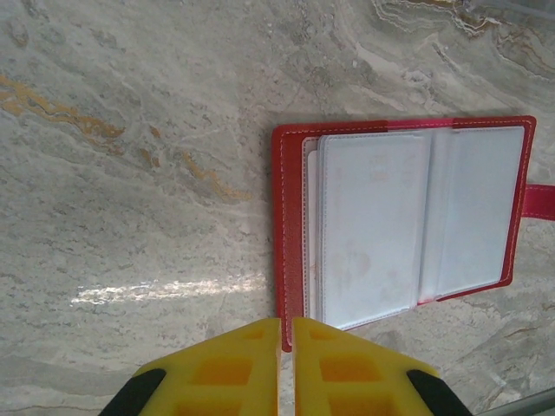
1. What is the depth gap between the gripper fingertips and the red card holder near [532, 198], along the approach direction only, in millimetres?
approximately 124 mm
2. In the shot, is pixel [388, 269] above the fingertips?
yes
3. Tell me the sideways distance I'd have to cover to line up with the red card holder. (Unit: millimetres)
right by 153 mm
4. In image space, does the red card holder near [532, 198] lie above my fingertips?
yes
